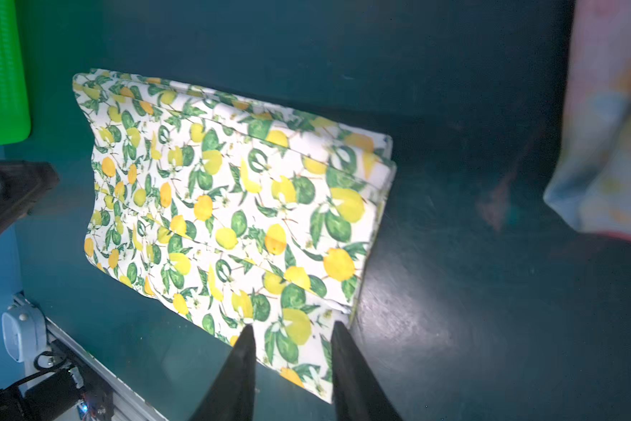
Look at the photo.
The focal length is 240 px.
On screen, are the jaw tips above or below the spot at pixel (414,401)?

Above

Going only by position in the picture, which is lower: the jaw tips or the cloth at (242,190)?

The jaw tips

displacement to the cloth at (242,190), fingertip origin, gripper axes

Left 40 millimetres, up 13 millimetres and forward 118 millimetres

